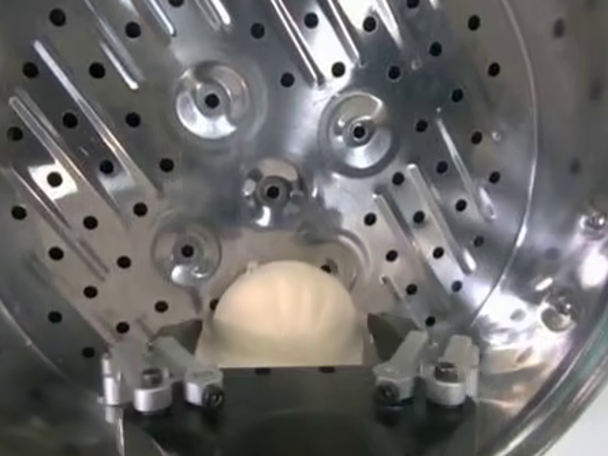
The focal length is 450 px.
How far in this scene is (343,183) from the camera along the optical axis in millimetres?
232

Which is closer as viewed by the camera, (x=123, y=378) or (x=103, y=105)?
(x=123, y=378)

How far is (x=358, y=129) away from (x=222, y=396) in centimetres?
12.7

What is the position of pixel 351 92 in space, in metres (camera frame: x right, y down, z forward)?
(0.021, -0.060, 0.200)

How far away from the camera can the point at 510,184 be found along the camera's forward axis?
22.2 cm

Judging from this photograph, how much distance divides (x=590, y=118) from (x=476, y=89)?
0.155 ft

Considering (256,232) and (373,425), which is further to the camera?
(256,232)

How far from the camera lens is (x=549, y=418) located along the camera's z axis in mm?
232

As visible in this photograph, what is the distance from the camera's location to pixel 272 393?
0.495 ft

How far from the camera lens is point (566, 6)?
185 millimetres

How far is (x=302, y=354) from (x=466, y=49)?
15.7 cm

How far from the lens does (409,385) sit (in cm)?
15.2

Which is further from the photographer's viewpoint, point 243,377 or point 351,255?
point 351,255

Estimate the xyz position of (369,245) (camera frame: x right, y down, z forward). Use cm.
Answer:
(3.5, 0.9, 25.1)

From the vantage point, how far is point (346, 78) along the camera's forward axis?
0.200m

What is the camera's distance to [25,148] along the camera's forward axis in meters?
0.201

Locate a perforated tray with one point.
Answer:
(108,149)

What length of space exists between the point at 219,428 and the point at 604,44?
0.642ft
